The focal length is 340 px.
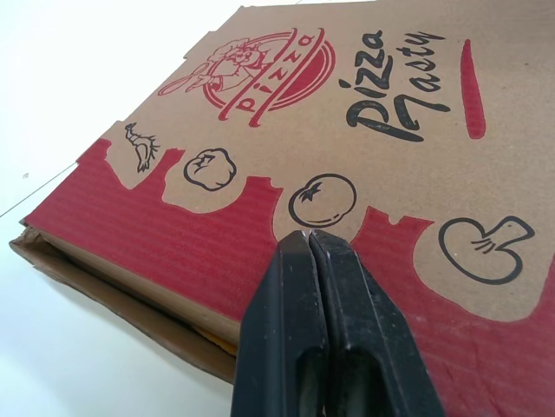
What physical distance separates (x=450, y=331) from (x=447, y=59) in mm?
121

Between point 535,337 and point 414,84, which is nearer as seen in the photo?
point 535,337

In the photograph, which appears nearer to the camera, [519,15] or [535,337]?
[535,337]

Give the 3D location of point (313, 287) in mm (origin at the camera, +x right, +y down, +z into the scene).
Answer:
(7, 15, 67)

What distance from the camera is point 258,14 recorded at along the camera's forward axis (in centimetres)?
22.1

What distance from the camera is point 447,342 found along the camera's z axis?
81 millimetres

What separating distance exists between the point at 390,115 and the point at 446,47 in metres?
0.056

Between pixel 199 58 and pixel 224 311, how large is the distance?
0.517 feet

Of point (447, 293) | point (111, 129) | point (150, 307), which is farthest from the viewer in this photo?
point (111, 129)

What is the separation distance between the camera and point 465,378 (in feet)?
0.249

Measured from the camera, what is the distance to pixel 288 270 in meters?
0.070

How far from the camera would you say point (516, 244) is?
9.1cm

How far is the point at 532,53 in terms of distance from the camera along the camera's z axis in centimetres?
14.2

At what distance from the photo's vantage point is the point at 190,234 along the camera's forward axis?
11.9 cm

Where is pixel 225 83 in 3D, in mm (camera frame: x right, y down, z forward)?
(-28, -64, 175)

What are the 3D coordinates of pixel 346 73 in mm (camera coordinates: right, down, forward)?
(31, -63, 159)

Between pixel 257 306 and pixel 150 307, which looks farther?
pixel 150 307

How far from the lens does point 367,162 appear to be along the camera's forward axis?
0.118 metres

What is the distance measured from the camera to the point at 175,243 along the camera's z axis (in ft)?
0.389

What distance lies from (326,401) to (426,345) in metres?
0.033

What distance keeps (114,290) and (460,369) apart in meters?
0.125

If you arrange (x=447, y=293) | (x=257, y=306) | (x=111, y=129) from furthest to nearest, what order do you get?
1. (x=111, y=129)
2. (x=447, y=293)
3. (x=257, y=306)

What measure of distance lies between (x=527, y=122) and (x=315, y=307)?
0.354ft
